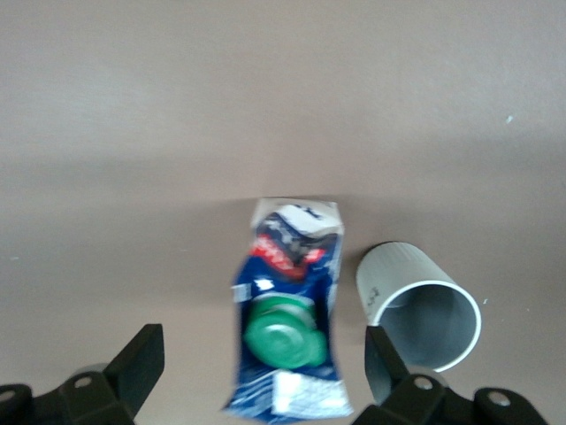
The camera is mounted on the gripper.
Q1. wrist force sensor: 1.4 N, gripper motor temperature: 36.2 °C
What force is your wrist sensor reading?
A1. 1.4 N

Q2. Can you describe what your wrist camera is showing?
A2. A mostly blue packet with a red label and a round green part lies on a plain greyish-beige surface. To its right, a pale cylindrical cup lies on its side with its open end facing the camera. Two black gripper fingers reach in from the bottom corners.

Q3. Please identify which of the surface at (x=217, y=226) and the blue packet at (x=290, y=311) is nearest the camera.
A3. the blue packet at (x=290, y=311)

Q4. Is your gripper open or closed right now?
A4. It's open.

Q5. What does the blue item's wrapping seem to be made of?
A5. Shiny, flexible plastic

